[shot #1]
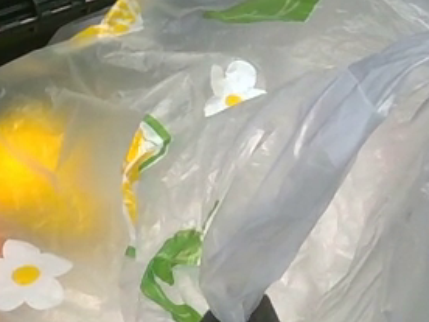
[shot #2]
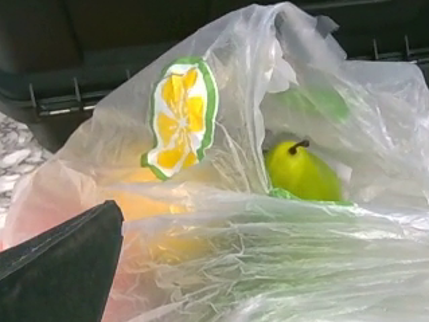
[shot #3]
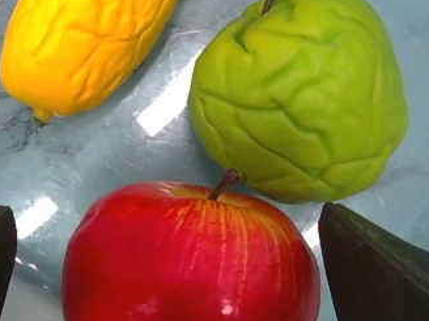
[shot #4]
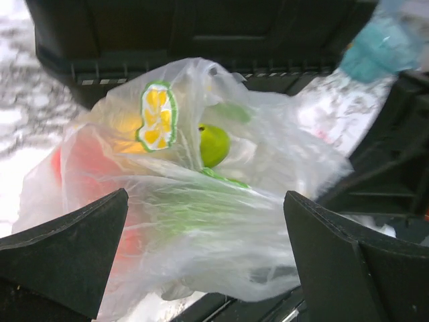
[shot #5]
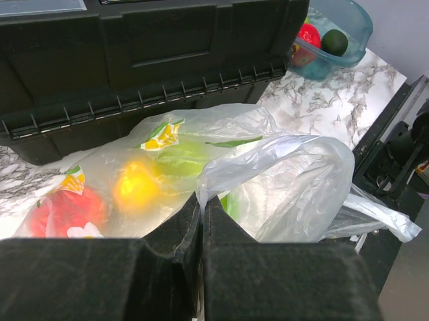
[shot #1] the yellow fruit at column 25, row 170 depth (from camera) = 29.8 cm.
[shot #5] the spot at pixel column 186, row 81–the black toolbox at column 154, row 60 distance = 5.1 cm.
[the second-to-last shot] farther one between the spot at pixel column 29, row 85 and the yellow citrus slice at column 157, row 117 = The spot at pixel column 29, row 85.
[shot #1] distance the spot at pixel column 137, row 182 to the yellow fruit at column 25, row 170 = 7.8 cm.
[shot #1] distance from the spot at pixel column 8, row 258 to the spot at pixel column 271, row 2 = 16.9 cm.
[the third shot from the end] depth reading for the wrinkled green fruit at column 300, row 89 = 13.8 cm.
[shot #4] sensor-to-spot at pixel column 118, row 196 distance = 13.8 cm.
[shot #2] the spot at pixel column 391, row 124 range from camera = 22.3 cm.
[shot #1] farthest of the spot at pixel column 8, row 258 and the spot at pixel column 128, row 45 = The spot at pixel column 128, row 45.
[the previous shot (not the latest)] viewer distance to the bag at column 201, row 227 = 18.9 cm.
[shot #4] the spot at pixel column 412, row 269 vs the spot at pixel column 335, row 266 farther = The spot at pixel column 335, row 266.
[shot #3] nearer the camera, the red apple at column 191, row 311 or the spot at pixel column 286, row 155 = The red apple at column 191, row 311.
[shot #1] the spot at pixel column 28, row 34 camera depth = 32.7 cm.
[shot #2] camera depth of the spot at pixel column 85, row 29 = 30.2 cm.
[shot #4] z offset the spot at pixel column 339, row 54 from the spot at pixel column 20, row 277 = 31.6 cm.
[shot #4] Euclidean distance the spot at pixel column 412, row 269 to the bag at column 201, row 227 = 14.7 cm.
